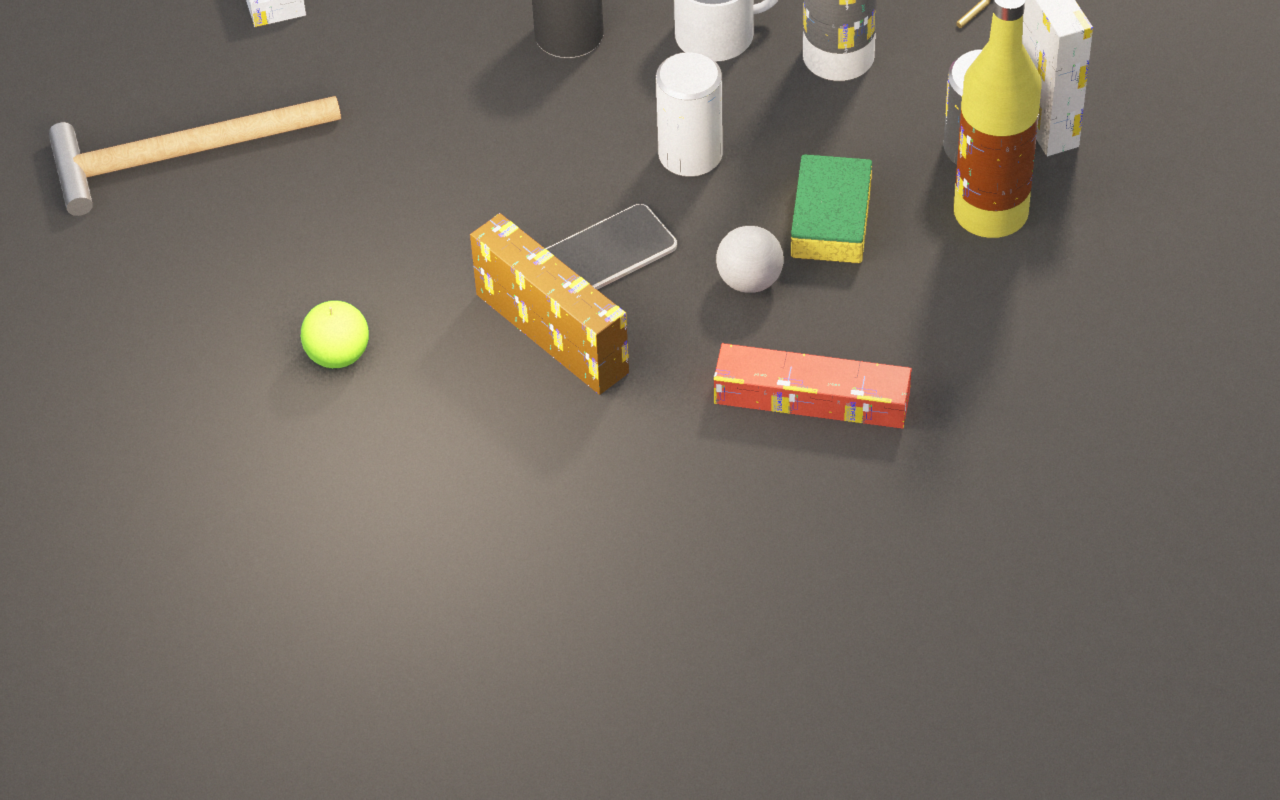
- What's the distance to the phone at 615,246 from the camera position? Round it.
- 3.2 m
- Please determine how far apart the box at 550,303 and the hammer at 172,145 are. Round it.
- 0.5 m
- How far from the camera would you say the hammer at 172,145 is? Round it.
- 3.3 m
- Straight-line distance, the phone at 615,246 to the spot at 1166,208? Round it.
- 0.6 m
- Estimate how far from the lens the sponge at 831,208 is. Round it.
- 3.2 m
